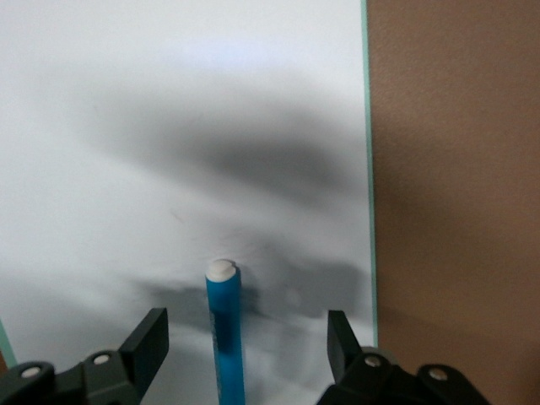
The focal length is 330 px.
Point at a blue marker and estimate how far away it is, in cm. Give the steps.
Location: (222, 276)
Endpoints: (213, 333), (240, 332)
Size in the image = sqrt((240 - 213)**2 + (333 - 332)**2) = 27 px
True size ~ 1.4 cm
Distance = focal length * true size / size in the image = 330 * 1.4 / 27 = 17.1 cm
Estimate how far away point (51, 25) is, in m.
0.14
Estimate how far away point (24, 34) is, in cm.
14.4
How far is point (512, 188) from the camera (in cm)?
15.6
